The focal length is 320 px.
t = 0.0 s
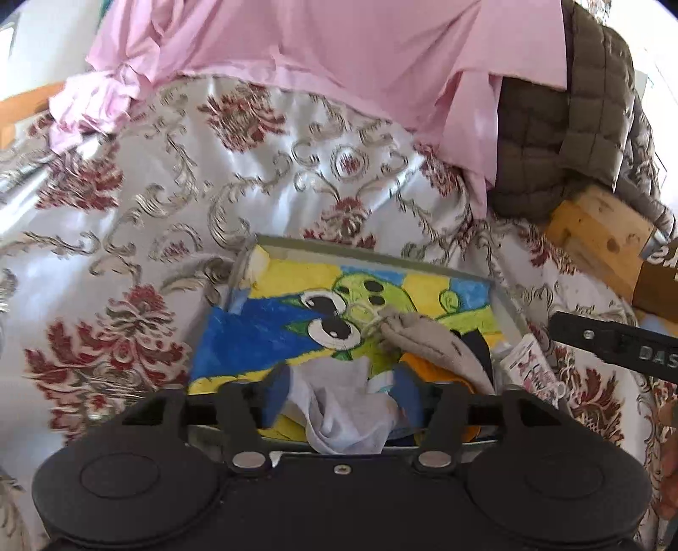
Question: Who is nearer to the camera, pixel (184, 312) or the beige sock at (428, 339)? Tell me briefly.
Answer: It looks like the beige sock at (428, 339) is nearer.

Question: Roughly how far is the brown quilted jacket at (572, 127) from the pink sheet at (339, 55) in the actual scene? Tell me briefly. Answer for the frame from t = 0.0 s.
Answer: Close to 58.9 centimeters.

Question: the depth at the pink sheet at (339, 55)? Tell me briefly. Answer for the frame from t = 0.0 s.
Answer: I'd estimate 65.5 centimeters.

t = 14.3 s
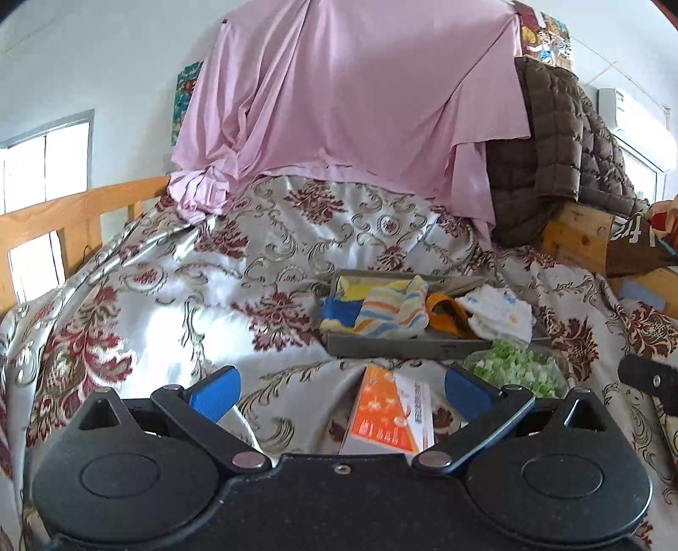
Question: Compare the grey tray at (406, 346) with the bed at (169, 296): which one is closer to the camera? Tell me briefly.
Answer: The bed sits closer.

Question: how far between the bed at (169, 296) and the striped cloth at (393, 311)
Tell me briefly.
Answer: Straight line: 31.6 centimeters.

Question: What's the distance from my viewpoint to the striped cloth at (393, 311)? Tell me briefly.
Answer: Close to 47.7 centimeters.

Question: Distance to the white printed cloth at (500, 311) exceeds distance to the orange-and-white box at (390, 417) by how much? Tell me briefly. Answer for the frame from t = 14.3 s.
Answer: It's 14.7 centimeters farther away.

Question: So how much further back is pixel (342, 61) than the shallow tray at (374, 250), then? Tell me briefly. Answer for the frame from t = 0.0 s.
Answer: By about 22.5 centimeters.

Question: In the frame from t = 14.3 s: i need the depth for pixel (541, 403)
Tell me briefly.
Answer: Looks like 8.1 centimeters.

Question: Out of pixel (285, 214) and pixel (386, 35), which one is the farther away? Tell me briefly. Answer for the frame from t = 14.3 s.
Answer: I'd go with pixel (386, 35).

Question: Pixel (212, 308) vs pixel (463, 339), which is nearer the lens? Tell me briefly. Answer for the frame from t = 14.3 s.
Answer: Pixel (212, 308), it seems.

